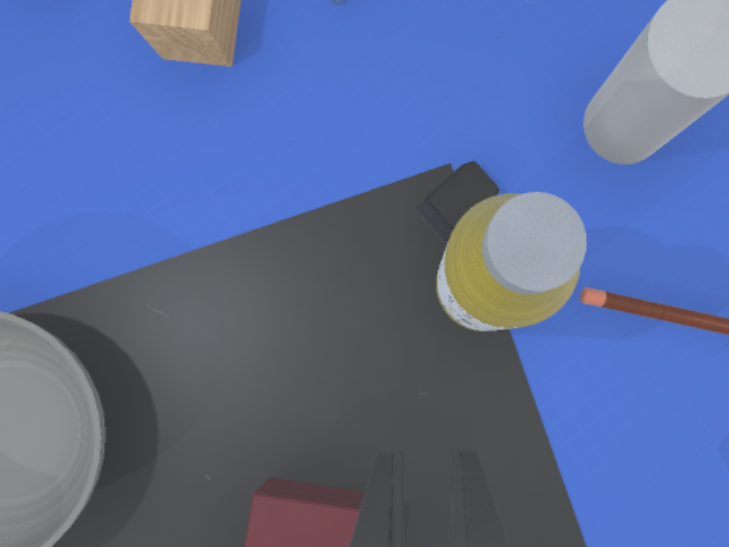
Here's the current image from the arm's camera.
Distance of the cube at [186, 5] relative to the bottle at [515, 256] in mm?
217
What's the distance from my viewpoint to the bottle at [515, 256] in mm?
173
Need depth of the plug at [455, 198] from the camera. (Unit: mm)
303
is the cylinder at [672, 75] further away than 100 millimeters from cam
Yes.
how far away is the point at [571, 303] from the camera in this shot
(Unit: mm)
303
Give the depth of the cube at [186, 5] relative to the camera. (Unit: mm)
298
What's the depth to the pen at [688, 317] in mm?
289
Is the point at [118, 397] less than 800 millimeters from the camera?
Yes.
